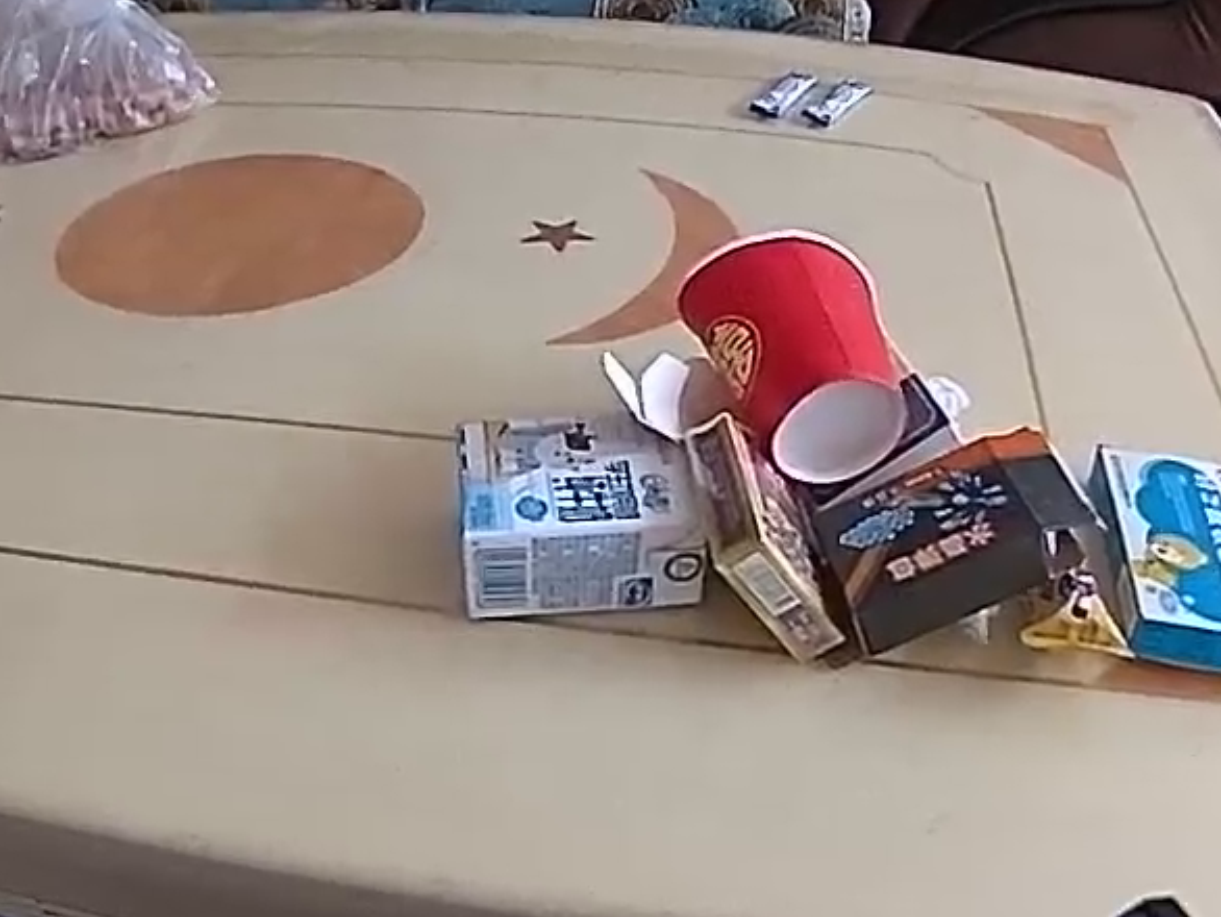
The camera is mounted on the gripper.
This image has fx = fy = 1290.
Locate the tipped red paper cup with one point. -> (786, 342)
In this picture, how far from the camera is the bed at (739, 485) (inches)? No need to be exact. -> I can't see the bed here.
Please report the distance between the lens and the beige table at (205, 728). In inches, please. No need to be exact. -> roughly 16 inches
At which pixel can you see a blue box, and how far away, in inches? -> (1188, 534), 18 inches
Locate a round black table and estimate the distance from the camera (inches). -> The camera can't see the round black table from here.
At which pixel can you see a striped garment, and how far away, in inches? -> The camera can't see the striped garment from here.
